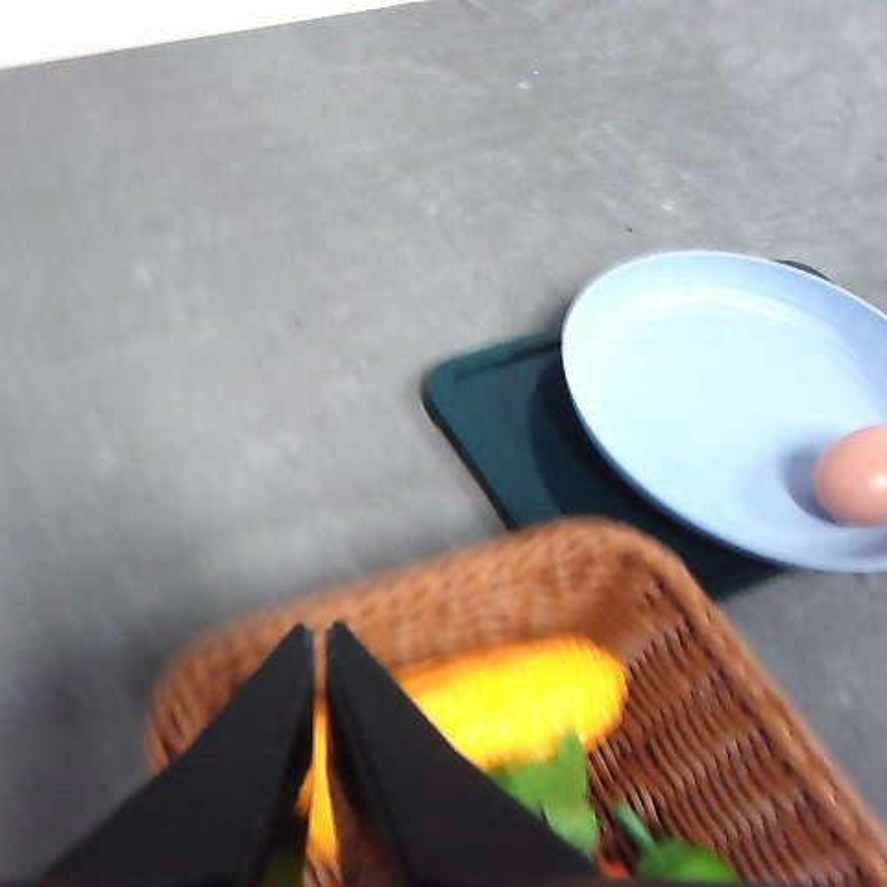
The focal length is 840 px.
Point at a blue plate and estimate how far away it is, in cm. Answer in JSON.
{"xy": [719, 368], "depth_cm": 45.6}
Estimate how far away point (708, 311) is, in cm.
47.9
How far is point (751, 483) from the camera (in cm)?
41.0
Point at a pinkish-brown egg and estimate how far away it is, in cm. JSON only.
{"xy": [854, 479], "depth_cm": 38.4}
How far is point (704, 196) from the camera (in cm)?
56.4
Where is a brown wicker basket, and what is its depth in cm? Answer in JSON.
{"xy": [710, 753], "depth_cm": 29.2}
